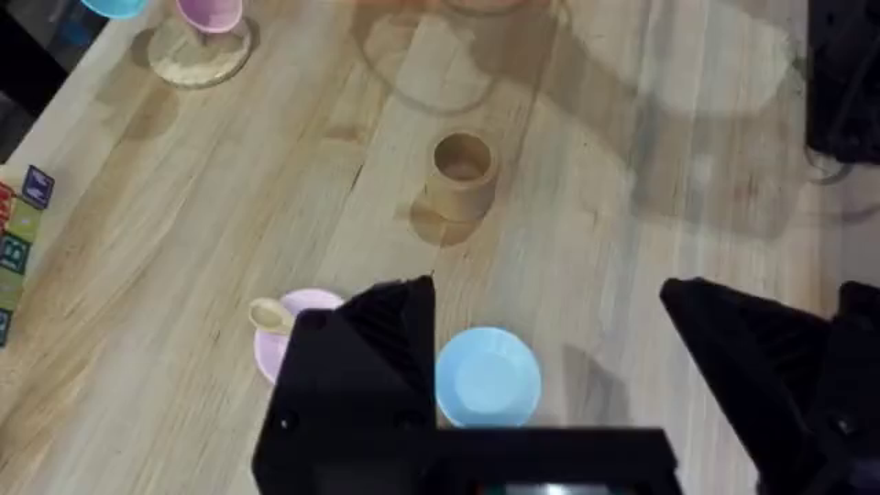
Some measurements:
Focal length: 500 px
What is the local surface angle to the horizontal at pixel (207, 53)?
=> 3 degrees
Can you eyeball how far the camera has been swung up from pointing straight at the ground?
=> 23 degrees
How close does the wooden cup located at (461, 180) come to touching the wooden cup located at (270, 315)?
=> 13.8 cm
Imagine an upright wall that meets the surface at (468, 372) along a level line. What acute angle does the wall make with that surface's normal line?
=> 4 degrees
